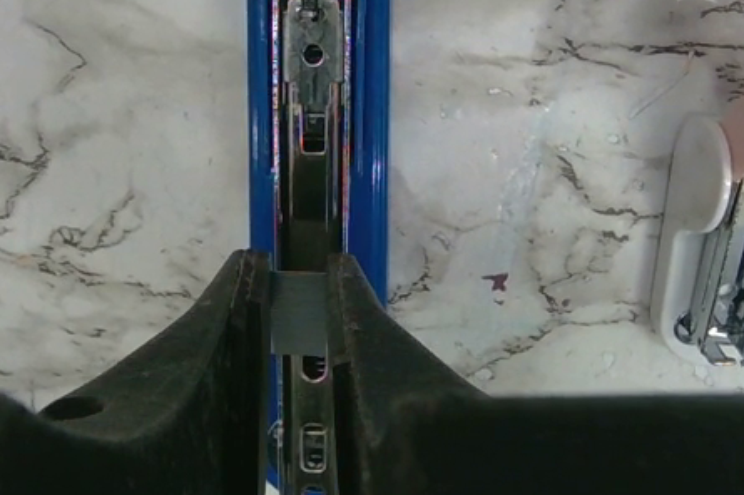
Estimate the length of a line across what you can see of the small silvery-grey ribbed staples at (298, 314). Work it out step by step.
Real size ~ 1.7 cm
Edge pixels: (298, 273), (298, 355)
Apparent size = 355 - 273 = 82 px
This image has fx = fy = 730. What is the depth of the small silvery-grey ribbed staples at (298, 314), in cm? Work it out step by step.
Depth = focal length * real size / apparent size = 730 * 1.7 / 82 = 15.1 cm
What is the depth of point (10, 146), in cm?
18.4
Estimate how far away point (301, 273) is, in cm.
15.1
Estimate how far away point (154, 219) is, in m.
0.189
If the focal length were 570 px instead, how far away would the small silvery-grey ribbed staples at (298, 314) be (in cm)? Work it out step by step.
Depth = focal length * real size / apparent size = 570 * 1.7 / 82 = 11.8 cm
